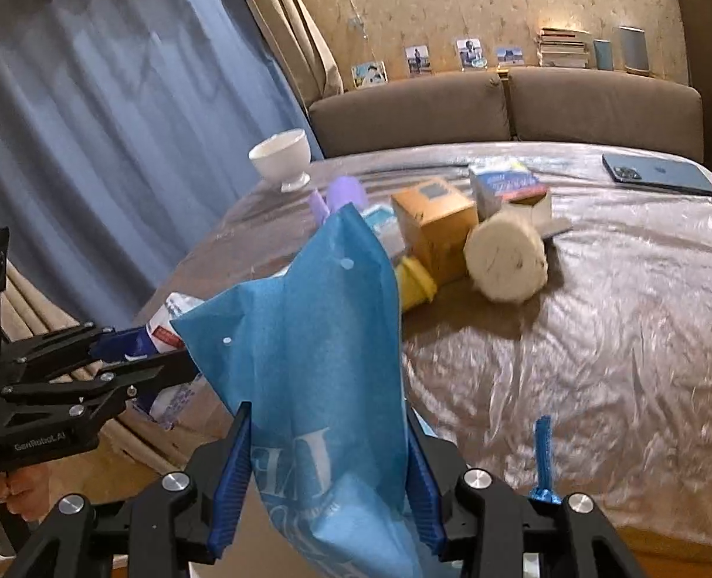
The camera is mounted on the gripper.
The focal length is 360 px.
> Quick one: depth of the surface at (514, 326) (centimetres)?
Close to 21.7 centimetres.
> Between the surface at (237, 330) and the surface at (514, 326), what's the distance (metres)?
My estimate is 0.179 metres.
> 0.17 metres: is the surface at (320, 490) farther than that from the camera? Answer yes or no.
No
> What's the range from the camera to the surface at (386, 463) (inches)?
3.4 inches.
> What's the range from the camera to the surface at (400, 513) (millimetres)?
I'd say 81 millimetres.
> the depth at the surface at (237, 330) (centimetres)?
Close to 10.2 centimetres.
